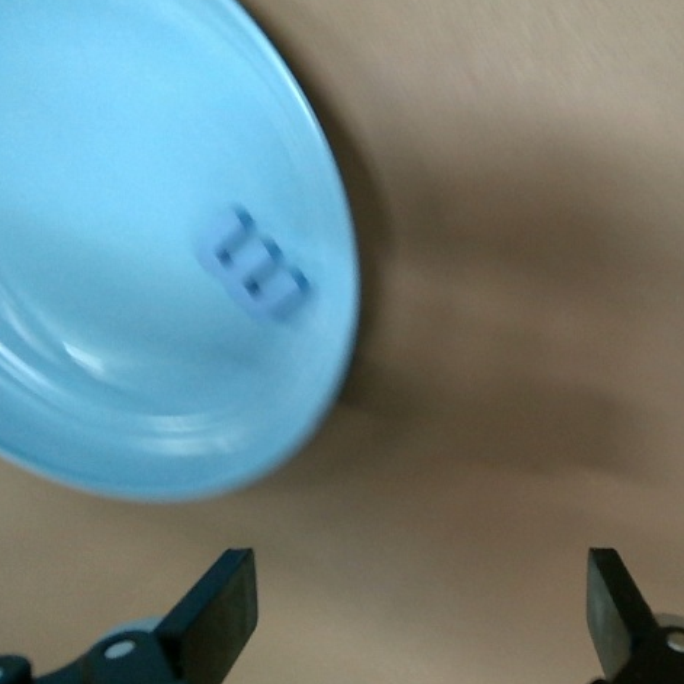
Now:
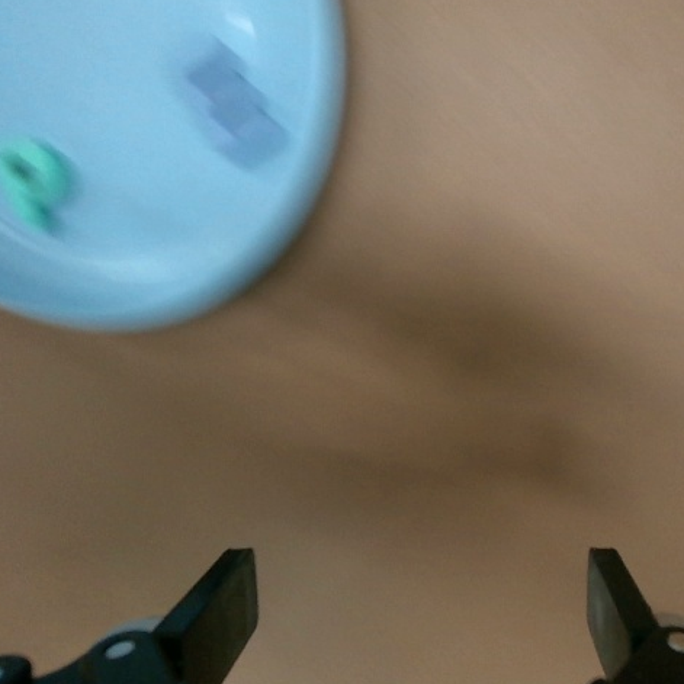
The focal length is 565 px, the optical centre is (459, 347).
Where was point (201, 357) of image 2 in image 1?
[281, 498]
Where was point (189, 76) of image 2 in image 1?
[217, 250]
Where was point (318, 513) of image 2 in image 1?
[418, 621]
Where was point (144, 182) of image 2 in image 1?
[195, 355]
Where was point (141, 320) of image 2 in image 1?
[218, 490]
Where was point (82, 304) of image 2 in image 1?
[161, 477]
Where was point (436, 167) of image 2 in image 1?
[487, 300]
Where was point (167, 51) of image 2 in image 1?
[191, 229]
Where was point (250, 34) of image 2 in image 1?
[269, 200]
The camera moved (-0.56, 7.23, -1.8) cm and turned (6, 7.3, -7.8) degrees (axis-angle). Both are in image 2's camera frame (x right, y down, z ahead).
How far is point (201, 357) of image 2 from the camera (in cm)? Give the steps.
In image 1: (281, 498)
Lens distortion: small
Corrected for the turn = (281, 498) rotated by (-6, -7.3, 7.8) degrees = (165, 540)
Shift in y = 540 - 357 = 183 px
Pixels from centre = 540 - 347 = 193 px
Depth = (focal length * move down - pixels from centre * move ahead) / shift = (565 * 7.23 - 193 * (-1.8)) / 183 = (4084.95 - (-347.4)) / 183 = 4432.35 / 183 = 24.2 cm
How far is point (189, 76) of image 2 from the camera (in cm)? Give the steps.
In image 1: (217, 250)
Lens distortion: small
Corrected for the turn = (217, 250) rotated by (-6, -7.3, 7.8) degrees = (144, 267)
Shift in y = 267 - 76 = 191 px
Pixels from centre = 267 - 347 = -80 px
Depth = (focal length * move down - pixels from centre * move ahead) / shift = (565 * 7.23 - (-80) * (-1.8)) / 191 = (4084.95 - 144) / 191 = 3940.95 / 191 = 20.6 cm
